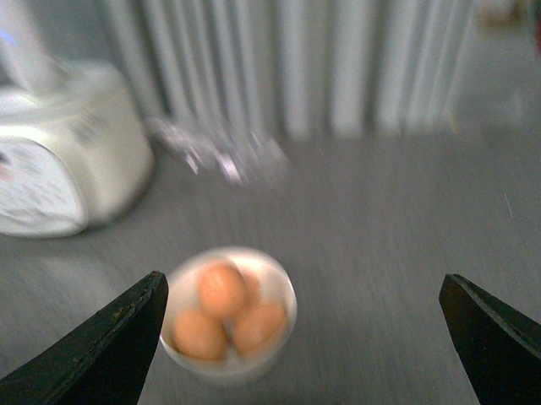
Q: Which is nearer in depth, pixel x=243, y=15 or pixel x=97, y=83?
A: pixel x=97, y=83
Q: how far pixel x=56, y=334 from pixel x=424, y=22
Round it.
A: 0.65 metres
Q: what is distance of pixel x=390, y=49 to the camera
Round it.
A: 0.57 metres
